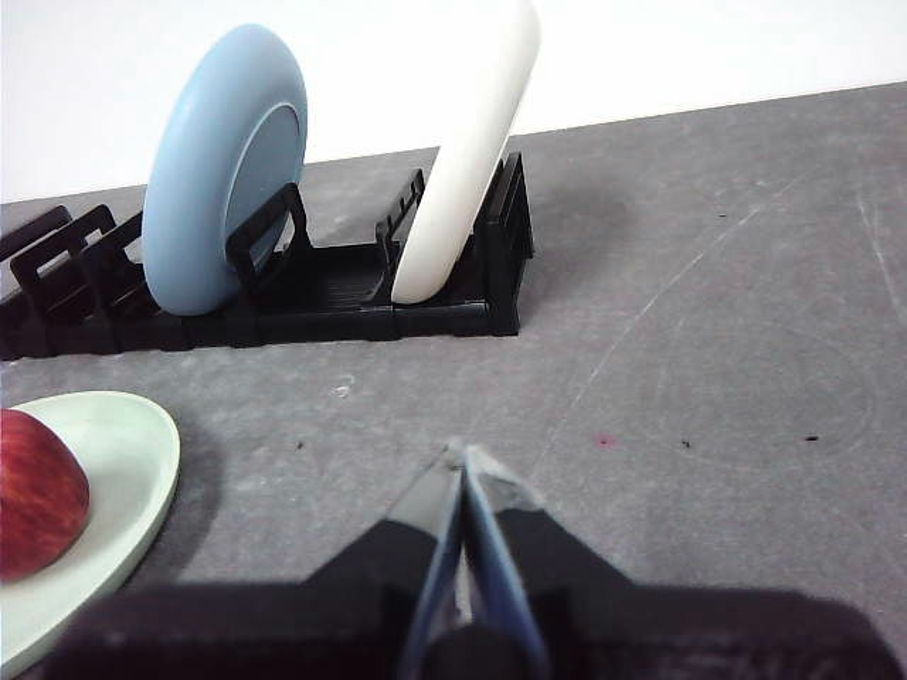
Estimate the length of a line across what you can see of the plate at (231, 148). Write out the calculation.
Actual size ≈ 18.0 cm
Opposite edges: (157, 303), (285, 45)
Apparent size = √((285 - 157)² + (303 - 45)²) = 288 px
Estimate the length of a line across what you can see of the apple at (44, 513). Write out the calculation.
Actual size ≈ 6.2 cm
Opposite edges: (44, 425), (44, 565)
Apparent size = 565 - 425 = 140 px
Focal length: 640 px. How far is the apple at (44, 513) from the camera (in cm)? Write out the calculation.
Distance from the camera = focal length × actual size / apparent size = 640 × 6.2 / 140 = 28.3 cm
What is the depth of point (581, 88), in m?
0.699
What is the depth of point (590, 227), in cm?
50.2
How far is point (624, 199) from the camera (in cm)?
53.5
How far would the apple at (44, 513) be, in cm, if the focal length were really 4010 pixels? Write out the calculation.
Distance from the camera = focal length × actual size / apparent size = 4010 × 6.2 / 140 = 177.6 cm
